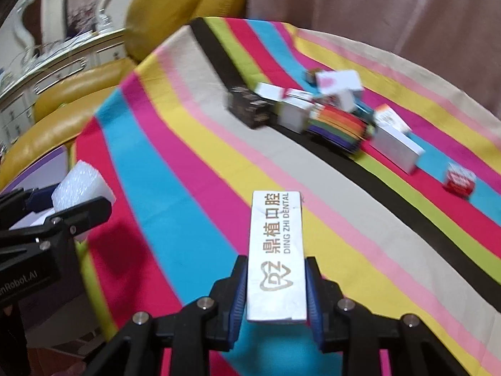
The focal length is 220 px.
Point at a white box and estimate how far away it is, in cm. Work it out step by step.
Location: (276, 268)
Edge pixels: (248, 256), (303, 257)
Span in the image = sqrt((303 - 248)**2 + (257 - 256)**2) = 55 px
True span ~ 2.9 cm
Distance = focal length * true span / span in the image = 220 * 2.9 / 55 = 11.6 cm
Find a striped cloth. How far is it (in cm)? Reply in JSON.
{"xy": [445, 262], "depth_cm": 20.1}
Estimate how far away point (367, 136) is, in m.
0.347
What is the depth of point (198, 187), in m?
0.237
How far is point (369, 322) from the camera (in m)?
0.066
